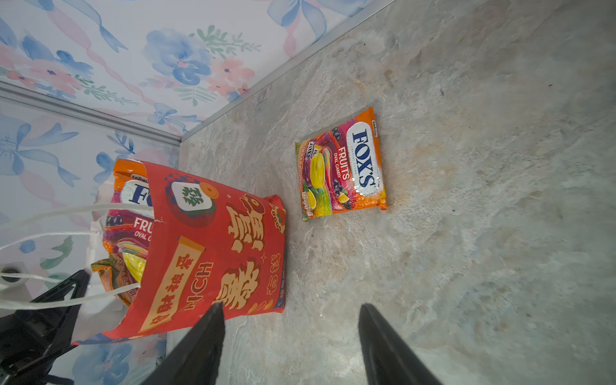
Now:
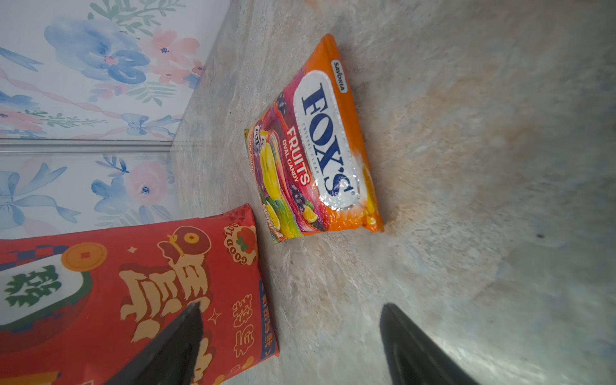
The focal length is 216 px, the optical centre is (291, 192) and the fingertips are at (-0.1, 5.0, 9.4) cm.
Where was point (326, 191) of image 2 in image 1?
[359, 184]
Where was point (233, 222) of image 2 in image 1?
[272, 203]
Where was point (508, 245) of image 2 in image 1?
[442, 215]
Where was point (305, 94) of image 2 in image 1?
[355, 132]
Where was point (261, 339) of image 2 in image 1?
[279, 290]
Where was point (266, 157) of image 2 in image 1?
[317, 161]
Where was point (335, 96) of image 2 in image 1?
[372, 137]
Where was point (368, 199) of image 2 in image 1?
[383, 190]
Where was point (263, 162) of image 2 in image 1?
[313, 164]
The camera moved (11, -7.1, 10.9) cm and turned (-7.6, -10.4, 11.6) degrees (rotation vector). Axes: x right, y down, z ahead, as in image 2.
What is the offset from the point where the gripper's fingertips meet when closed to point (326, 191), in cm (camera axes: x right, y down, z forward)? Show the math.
In image 1: (359, 184)
Lens distortion: small
Without the rotation = (359, 184) rotated by (7.6, 10.4, -11.6) degrees = (400, 134)
Disparity in x = 400 - 326 = 74 px
Pixels from centre = 400 - 291 = 109 px
Depth = (focal length * move right - pixels from centre * move ahead) / disparity = (216 * 11 - 109 * 10.9) / 74 = (2376 - 1188.1) / 74 = 1187.9 / 74 = 16.1 cm
Right of the camera = (x - centre x) * depth / focal length = (326 - 291) * 16.1 / 216 = 2.6 cm
Down from the camera = (y - centre y) * depth / focal length = (191 - 192) * 16.1 / 216 = -0.1 cm
From the fingertips = (right, down, depth) - fingertips = (2.6, -0.1, 16.1) - (-0.1, 5.0, 9.4) = (2.7, -5.1, 6.7) cm
Between the fingers? no
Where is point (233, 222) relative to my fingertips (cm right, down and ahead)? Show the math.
In image 1: (272, 203)
Lens distortion: small
Without the rotation = (272, 203) rotated by (7.6, 10.4, -11.6) degrees = (311, 174)
Disparity in x = 311 - 233 = 78 px
Pixels from centre = 311 - 291 = 20 px
Depth = (focal length * move right - pixels from centre * move ahead) / disparity = (216 * 11 - 20 * 10.9) / 78 = (2376 - 218) / 78 = 2158 / 78 = 27.7 cm
Right of the camera ~ -7.5 cm
Down from the camera ~ 3.6 cm
From the fingertips = (right, down, depth) - fingertips = (-7.5, 3.6, 27.7) - (-0.1, 5.0, 9.4) = (-7.4, -1.4, 18.3) cm
Between the fingers? no
